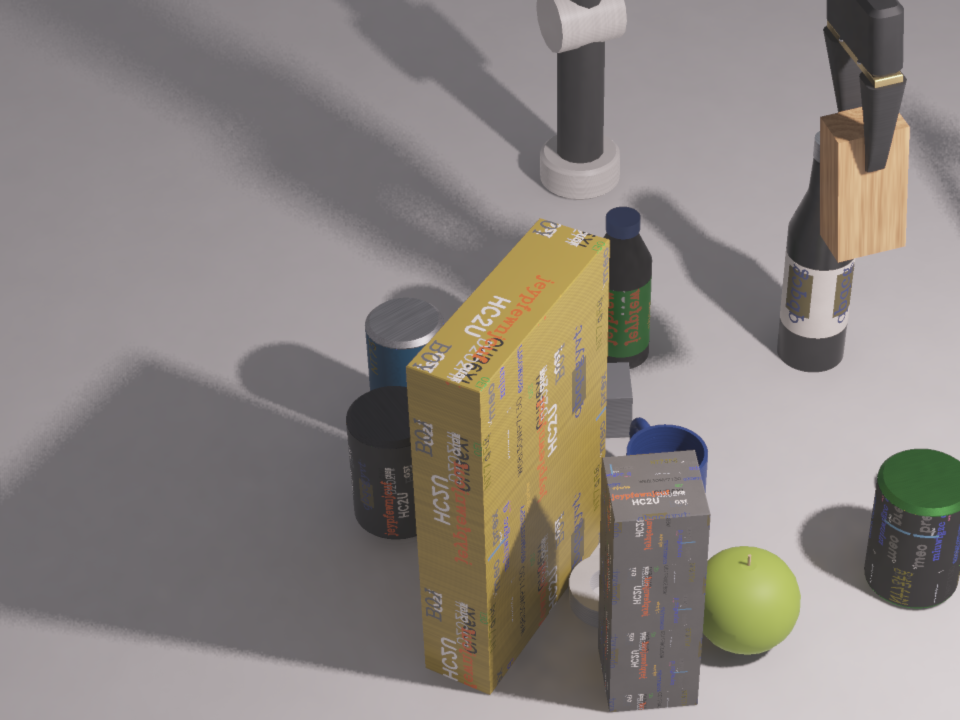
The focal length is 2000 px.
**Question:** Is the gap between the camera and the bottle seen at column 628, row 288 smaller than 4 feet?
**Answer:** No

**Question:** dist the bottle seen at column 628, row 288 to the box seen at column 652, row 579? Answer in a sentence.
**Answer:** The straight-line distance between the bottle seen at column 628, row 288 and the box seen at column 652, row 579 is 1.3 feet.

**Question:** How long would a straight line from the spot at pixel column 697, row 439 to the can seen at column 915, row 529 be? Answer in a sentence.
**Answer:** Measured in 3D, the distance from the spot at pixel column 697, row 439 to the can seen at column 915, row 529 is 0.6 feet.

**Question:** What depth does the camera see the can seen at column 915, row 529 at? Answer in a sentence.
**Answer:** Along the camera's viewing axis, the can seen at column 915, row 529 is 5.0 feet out.

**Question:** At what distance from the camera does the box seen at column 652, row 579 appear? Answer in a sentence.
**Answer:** From the look of it, the box seen at column 652, row 579 is 4.6 feet from the camera.

